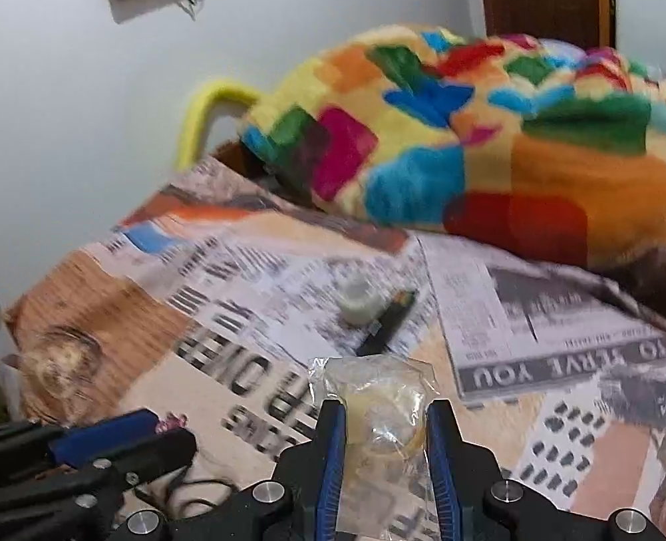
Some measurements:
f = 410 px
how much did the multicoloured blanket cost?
can't tell its price from a photo.
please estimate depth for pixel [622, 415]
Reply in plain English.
Roughly 22.1 centimeters.
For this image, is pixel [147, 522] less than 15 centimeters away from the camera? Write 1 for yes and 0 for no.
1
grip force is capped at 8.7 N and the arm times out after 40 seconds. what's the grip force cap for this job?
8.7 N
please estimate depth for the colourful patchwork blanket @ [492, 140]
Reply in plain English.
Somewhere near 42.4 centimeters.
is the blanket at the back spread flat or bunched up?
bunched up in a heap
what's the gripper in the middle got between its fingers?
it looks to have a clear, crinkly plastic bag or wrapper between its fingers.
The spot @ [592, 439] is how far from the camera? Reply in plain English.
I'd say 21.8 centimeters.
